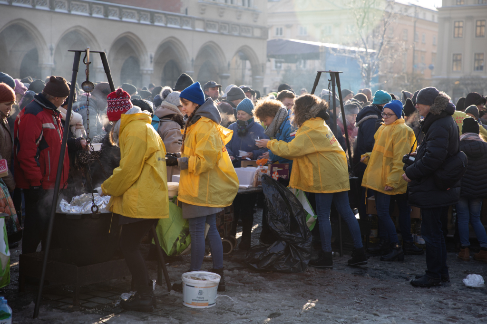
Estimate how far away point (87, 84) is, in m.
3.81
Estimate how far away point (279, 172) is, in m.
5.09
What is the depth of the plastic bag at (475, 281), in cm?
438.3
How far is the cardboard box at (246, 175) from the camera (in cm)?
503.9
